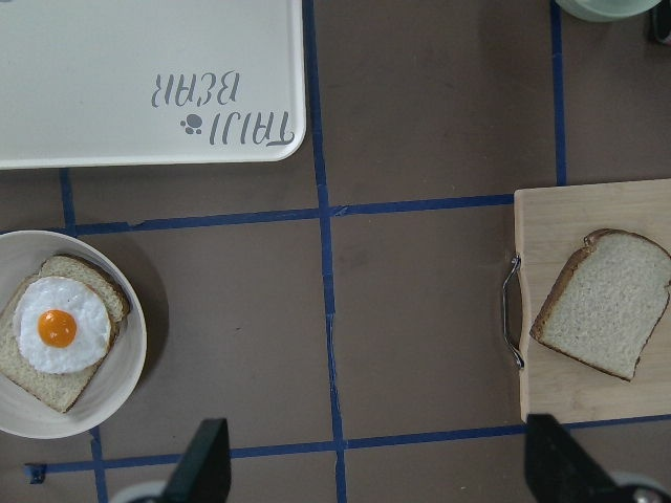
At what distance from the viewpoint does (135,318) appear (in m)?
0.46

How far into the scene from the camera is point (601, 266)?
1.519 ft

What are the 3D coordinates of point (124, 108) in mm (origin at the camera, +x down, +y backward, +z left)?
(-135, -459, 201)

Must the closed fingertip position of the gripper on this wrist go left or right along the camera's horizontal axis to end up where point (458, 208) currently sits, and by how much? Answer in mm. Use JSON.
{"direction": "right", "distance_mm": 107}

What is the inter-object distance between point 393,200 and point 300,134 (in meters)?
0.11

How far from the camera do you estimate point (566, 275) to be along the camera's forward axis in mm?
465

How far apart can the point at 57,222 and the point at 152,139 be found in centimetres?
12.3

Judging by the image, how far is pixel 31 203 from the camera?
18.37 inches

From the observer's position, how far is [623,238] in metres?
0.46

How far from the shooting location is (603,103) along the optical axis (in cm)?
47.5

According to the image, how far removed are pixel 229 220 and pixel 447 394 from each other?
280 mm

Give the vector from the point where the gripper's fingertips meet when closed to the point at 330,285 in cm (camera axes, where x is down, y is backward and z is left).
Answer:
(-2.4, -32.3, 1.9)

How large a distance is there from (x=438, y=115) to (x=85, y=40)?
1.112 feet

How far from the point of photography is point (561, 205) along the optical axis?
1.538 feet

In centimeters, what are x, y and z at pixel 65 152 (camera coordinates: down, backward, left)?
(-9.4, -46.1, 25.8)

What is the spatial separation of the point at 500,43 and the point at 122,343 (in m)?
0.47

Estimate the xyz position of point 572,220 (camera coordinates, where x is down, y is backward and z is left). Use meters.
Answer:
(-0.030, -0.470, -0.227)

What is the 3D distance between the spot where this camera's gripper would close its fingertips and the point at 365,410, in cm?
35.2

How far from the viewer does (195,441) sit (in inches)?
5.10

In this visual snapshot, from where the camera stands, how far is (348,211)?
476mm

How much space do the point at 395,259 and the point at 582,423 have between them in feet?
0.85

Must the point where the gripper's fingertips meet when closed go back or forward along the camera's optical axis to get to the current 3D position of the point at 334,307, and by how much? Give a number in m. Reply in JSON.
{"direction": "forward", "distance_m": 0.325}

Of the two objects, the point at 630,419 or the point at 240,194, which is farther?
the point at 630,419

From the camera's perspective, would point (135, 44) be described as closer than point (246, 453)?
Yes
